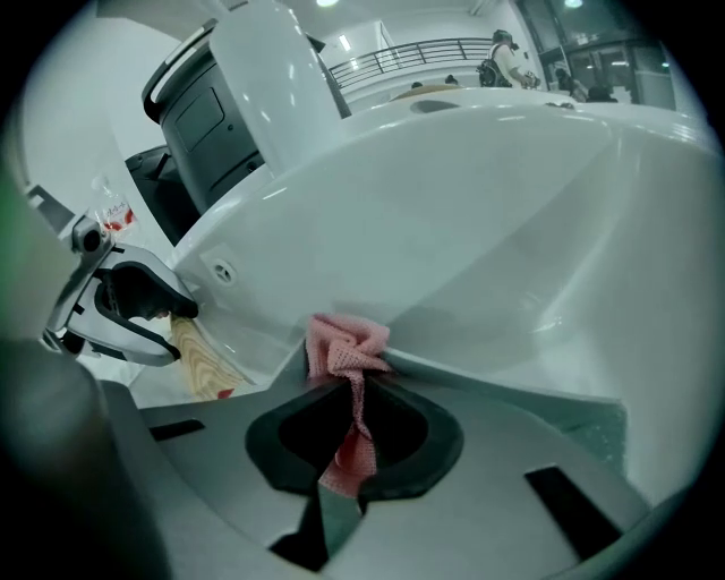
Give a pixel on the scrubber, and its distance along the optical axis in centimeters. x=346, y=346, 10.1cm
